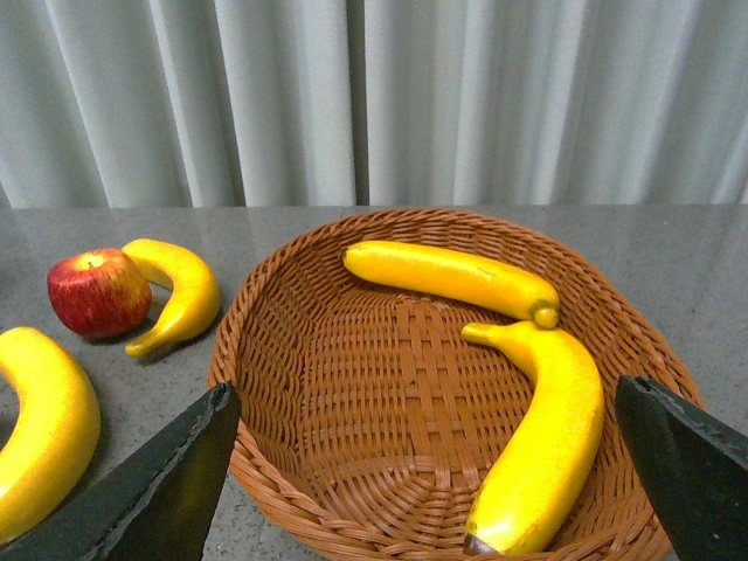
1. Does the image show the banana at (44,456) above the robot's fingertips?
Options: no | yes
no
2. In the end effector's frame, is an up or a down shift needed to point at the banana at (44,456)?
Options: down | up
down
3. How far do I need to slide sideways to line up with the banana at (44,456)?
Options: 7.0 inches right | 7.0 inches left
7.0 inches left
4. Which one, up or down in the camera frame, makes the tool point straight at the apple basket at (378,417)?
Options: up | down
down
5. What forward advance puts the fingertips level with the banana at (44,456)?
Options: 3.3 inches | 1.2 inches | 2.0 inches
3.3 inches
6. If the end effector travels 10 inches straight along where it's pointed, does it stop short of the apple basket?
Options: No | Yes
No
